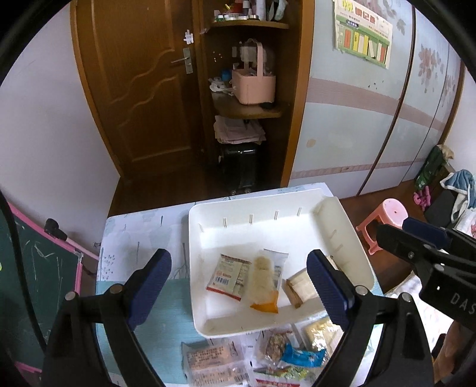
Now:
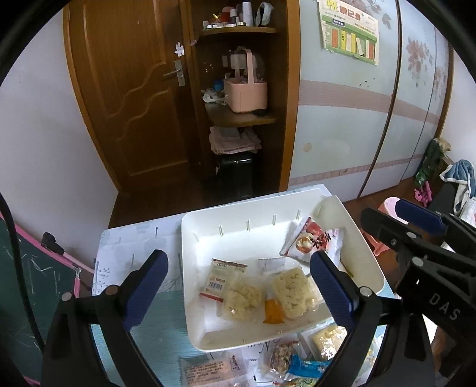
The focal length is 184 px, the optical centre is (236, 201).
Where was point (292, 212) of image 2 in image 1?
[293, 209]
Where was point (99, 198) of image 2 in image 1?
[101, 182]
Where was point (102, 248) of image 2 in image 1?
[107, 235]
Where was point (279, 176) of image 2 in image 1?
[282, 170]
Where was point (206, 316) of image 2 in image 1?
[209, 304]
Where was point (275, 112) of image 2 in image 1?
[282, 106]
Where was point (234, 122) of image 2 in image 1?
[240, 114]
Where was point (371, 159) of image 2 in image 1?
[373, 159]
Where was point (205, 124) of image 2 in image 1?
[210, 112]
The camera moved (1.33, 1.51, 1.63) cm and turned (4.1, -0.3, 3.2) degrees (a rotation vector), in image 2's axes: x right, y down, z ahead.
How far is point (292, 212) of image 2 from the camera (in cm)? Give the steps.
Match in image 1: (293, 209)
Lens distortion: small
Without the rotation = (293, 209) rotated by (-4.1, 0.3, -3.2) degrees = (295, 219)
Shift in y = 219 - 212 = 7 px, too small to triangulate
Estimated depth ≈ 39.1 cm
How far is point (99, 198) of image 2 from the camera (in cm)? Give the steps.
Match in image 1: (101, 182)
Lens distortion: too large to triangulate
Estimated depth ≈ 110.2 cm
